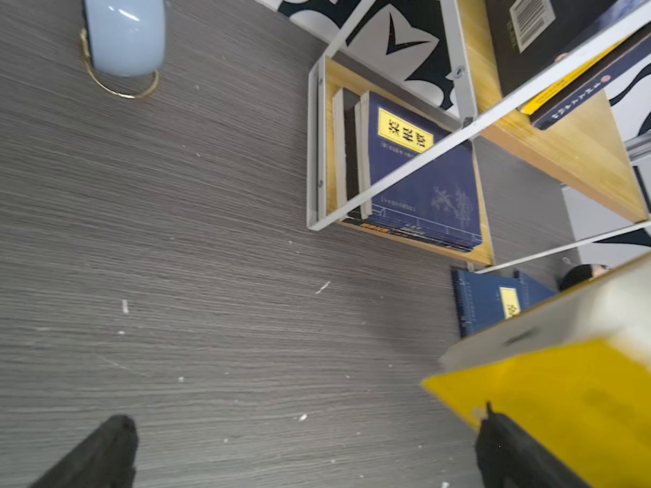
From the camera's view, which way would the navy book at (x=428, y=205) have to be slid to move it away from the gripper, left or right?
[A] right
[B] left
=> A
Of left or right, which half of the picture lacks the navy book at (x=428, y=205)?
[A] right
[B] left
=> B
